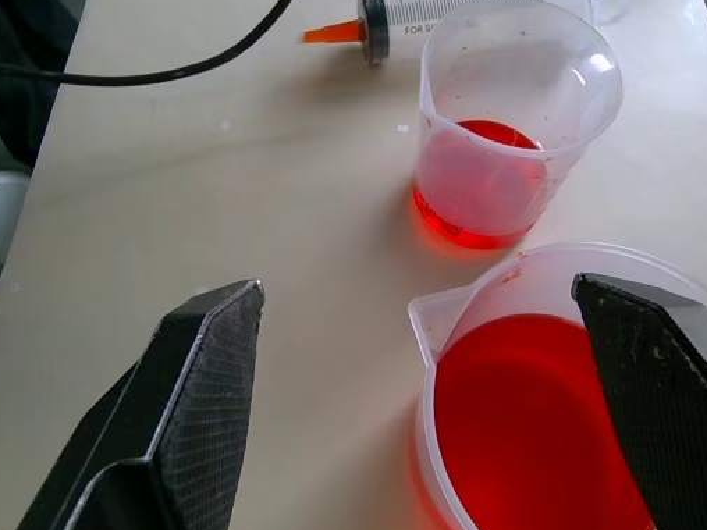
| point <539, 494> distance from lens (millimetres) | 203 |
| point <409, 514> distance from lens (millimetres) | 228 |
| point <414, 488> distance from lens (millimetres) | 231 |
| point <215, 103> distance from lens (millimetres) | 308 |
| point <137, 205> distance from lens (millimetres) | 286 |
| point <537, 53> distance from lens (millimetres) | 238 |
